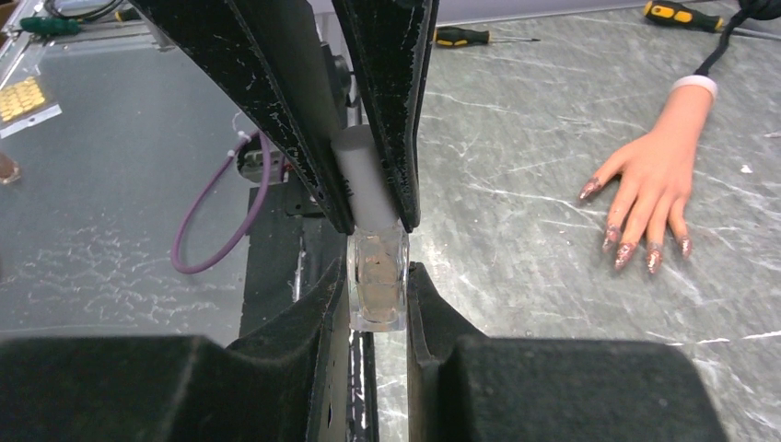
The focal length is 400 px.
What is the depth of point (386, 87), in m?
0.088
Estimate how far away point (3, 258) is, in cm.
43.9
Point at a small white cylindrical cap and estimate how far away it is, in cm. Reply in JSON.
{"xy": [354, 147], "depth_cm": 11.0}
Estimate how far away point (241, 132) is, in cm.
51.5
